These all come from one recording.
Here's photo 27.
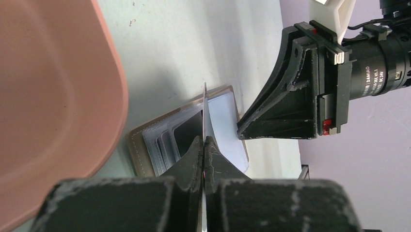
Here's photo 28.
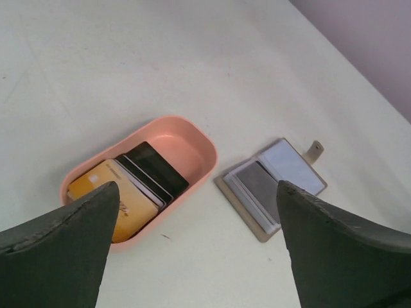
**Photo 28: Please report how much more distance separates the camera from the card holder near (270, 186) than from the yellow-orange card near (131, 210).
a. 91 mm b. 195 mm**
a

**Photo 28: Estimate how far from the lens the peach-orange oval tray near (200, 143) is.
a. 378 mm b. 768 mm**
a

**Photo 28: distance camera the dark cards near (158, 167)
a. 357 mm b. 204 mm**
a

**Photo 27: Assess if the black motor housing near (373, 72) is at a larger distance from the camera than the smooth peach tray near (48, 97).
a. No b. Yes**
b

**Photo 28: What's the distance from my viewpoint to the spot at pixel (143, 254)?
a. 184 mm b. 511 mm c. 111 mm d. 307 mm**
d

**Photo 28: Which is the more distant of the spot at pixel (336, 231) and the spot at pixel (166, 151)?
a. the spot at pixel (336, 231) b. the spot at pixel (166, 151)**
b

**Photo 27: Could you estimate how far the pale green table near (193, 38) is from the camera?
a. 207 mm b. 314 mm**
a

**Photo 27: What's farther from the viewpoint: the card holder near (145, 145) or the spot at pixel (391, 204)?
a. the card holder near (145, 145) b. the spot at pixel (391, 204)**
b

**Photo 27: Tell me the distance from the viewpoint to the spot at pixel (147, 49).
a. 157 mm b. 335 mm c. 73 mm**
a

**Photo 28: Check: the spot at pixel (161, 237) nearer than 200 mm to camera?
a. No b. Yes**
a

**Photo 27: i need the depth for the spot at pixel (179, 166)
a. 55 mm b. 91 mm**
b

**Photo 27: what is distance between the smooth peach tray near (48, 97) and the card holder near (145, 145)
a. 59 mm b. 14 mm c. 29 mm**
a

